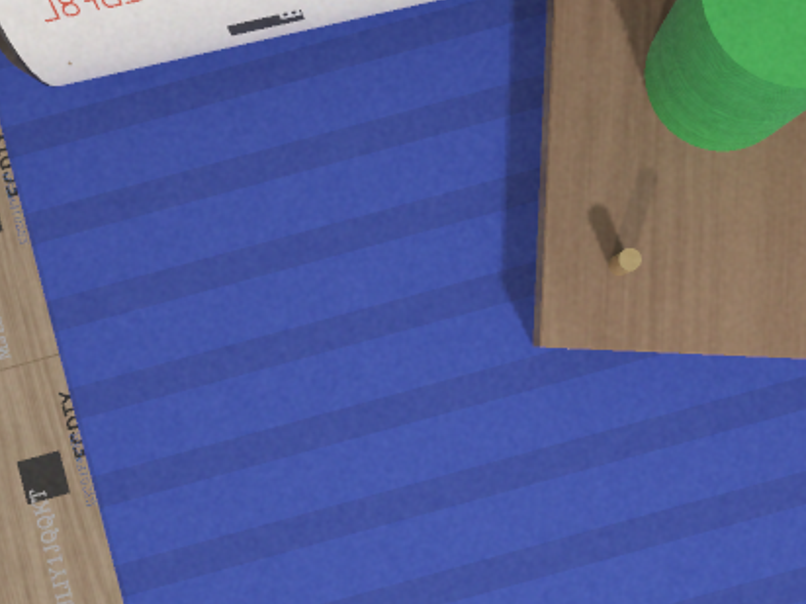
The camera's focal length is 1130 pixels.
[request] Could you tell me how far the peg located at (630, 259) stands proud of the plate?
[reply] 2 centimetres
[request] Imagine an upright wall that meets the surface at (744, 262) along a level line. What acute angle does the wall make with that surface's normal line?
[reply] 0°
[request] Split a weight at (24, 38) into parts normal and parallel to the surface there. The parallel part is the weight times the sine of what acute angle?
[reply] 58°
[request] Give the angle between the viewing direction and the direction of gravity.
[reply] 4°
